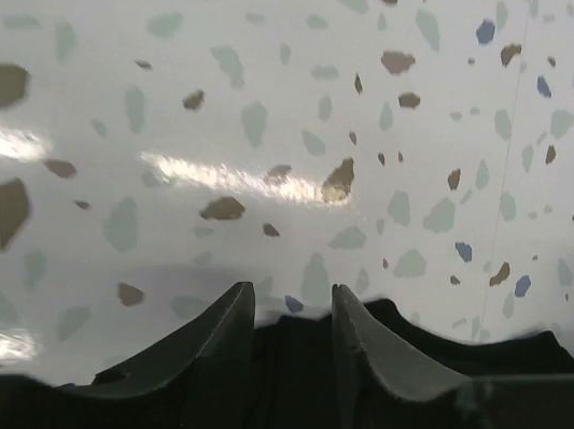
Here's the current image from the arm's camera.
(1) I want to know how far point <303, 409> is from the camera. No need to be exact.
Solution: Estimated at 8 inches.
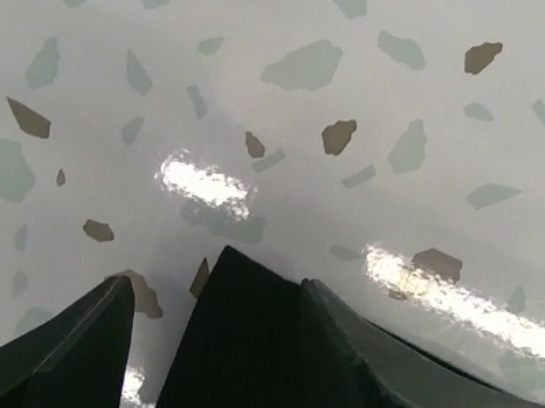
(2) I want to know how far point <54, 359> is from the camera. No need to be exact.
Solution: Estimated at 3 inches.
